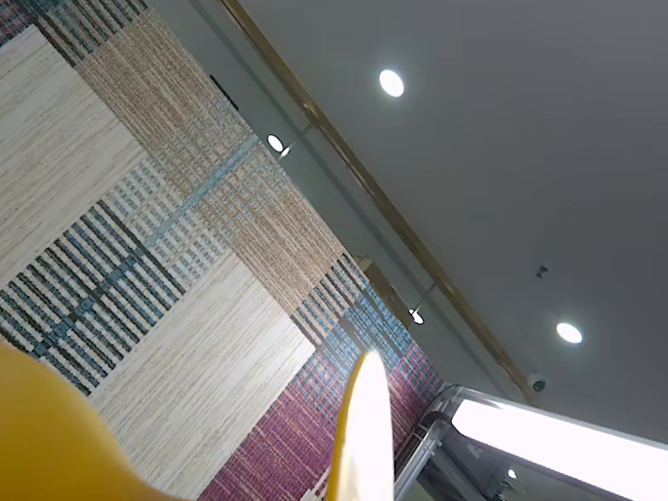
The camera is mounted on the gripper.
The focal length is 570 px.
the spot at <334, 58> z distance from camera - 2530 mm
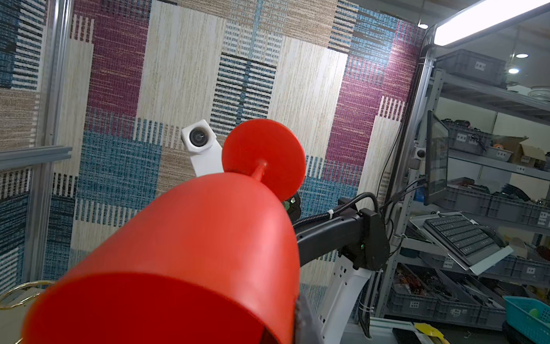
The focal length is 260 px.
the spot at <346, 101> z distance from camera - 781 mm
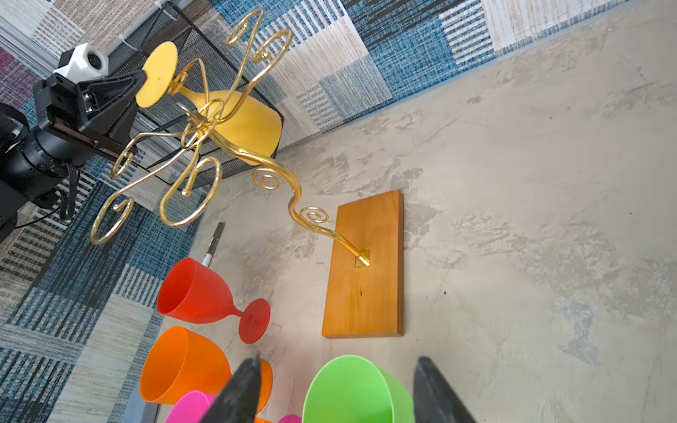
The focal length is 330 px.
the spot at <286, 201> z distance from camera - 732 mm
